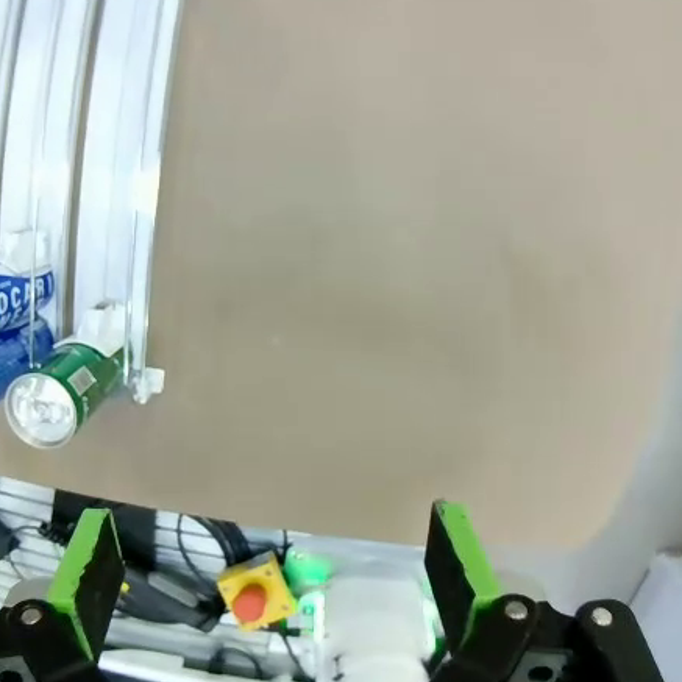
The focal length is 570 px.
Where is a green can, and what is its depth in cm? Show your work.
Pixel: (52, 400)
Endpoints: (43, 365), (91, 413)
Size in pixels = sqrt((91 - 43)^2 + (413 - 365)^2) = 68 px
True size ≈ 4.4 cm
Depth = focal length * true size / size in pixels = 570 * 4.4 / 68 = 36.9 cm
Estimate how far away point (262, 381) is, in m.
0.478
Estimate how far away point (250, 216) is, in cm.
44.2
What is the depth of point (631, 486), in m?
1.479
